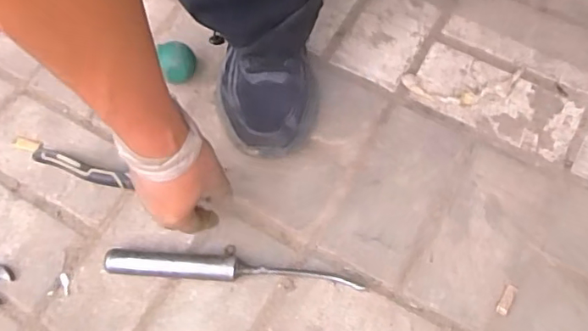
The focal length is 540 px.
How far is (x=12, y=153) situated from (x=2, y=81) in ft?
0.34

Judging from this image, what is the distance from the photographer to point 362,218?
0.57 meters

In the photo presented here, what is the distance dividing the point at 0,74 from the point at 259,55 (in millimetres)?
336

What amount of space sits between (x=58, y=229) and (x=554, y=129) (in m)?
0.55

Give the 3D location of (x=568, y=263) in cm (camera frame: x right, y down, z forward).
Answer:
(27.6, 9.8, 53.1)

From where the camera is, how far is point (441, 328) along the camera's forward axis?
513 millimetres

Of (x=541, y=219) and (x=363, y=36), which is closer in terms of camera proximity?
(x=541, y=219)

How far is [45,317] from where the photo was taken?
54.6cm

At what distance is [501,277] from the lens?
20.84 inches

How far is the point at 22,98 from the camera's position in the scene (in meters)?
0.65

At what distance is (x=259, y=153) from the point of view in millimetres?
562

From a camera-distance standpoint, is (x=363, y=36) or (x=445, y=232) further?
(x=363, y=36)

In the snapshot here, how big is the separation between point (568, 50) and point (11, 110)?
2.157 ft

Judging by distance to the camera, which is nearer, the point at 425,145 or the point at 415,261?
the point at 415,261

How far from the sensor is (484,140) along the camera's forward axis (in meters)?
0.59

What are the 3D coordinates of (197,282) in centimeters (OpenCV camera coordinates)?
(-9.6, 11.6, 54.4)

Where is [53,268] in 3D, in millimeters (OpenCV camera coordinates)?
(-246, 105, 564)

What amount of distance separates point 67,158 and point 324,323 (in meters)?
0.33

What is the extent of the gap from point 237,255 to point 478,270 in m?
0.24

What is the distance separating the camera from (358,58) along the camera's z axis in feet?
2.11

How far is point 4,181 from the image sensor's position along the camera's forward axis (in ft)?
1.98
